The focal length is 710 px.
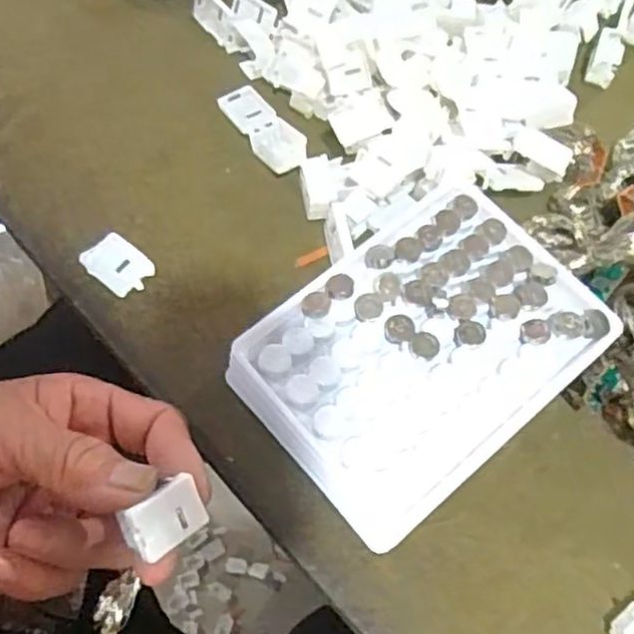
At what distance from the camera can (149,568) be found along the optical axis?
0.742 ft

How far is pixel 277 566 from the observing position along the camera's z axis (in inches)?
36.64

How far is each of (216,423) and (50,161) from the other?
0.493 feet

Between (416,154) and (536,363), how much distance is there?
109 millimetres

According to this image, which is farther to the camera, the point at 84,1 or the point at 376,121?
the point at 84,1

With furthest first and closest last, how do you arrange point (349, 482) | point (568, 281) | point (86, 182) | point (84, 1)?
point (84, 1)
point (86, 182)
point (568, 281)
point (349, 482)

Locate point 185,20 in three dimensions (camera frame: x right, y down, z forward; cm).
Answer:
(-7.1, -15.7, 37.2)

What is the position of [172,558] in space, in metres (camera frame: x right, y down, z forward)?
(-0.049, 0.080, 0.231)

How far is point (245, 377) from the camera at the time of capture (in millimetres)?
271

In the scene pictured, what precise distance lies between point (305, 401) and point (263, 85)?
0.175 m

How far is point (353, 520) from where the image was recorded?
265mm

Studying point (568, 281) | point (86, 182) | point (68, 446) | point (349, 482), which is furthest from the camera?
point (86, 182)

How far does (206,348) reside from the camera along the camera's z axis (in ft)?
0.970

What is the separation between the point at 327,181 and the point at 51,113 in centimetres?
14.0

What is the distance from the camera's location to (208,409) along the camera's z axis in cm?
28.5

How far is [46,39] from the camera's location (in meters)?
0.356

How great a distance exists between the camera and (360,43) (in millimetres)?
336

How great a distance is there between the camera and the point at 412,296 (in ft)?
0.939

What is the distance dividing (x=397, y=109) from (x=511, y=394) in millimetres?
147

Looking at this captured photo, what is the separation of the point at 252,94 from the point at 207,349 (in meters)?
0.137

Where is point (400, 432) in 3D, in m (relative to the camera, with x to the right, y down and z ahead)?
(0.031, 0.044, 0.269)

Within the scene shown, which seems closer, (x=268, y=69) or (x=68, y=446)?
(x=68, y=446)

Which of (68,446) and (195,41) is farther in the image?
(195,41)
